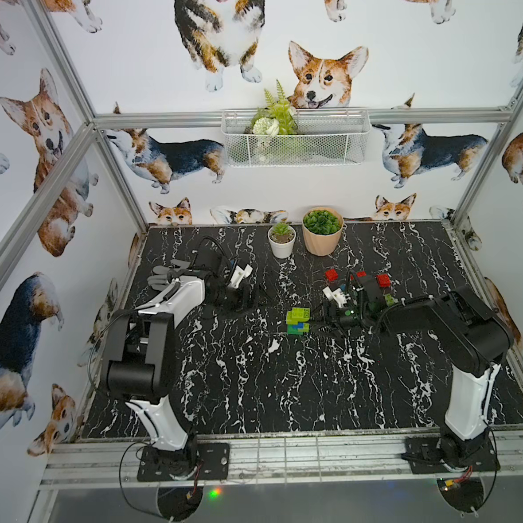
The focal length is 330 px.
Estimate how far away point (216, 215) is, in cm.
126.4
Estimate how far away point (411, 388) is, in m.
0.862
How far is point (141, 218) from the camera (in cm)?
122.3
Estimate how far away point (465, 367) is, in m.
0.537
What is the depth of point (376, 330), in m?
0.773
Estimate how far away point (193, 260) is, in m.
1.145
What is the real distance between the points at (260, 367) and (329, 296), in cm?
27.3
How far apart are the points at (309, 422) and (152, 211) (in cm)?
89.9
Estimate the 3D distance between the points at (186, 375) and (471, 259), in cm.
103.6
